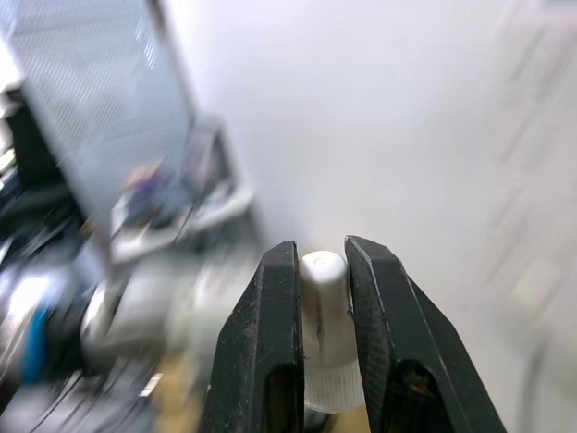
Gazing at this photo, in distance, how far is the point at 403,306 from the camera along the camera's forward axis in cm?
6.8

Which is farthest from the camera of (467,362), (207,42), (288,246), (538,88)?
(207,42)

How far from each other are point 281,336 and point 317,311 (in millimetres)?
31

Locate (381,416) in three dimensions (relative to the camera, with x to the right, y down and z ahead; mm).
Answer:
(17, 37, 66)

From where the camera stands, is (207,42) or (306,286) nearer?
(306,286)

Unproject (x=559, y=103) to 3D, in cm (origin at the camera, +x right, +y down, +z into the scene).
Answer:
(15.5, -6.5, 20.1)

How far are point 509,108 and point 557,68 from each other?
3.8cm

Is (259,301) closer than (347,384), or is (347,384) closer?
(259,301)

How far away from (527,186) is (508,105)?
5.7 cm

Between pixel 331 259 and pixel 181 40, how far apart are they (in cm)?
95.0

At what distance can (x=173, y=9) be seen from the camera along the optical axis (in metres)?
0.869

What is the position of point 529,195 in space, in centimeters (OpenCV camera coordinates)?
(16.5, -1.4, 24.2)

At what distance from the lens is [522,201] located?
24.8 centimetres

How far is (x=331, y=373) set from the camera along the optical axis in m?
0.102

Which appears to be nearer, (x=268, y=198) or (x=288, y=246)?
(x=288, y=246)

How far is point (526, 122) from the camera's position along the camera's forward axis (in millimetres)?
224

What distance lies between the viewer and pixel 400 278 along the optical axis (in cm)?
7.4

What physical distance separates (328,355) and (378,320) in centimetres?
3.7

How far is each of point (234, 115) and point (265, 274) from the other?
838mm

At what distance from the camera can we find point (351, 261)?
95 mm

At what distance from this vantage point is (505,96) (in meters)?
0.230

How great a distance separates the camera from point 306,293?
9.2 cm

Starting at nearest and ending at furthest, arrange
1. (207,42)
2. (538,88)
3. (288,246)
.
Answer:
(288,246)
(538,88)
(207,42)
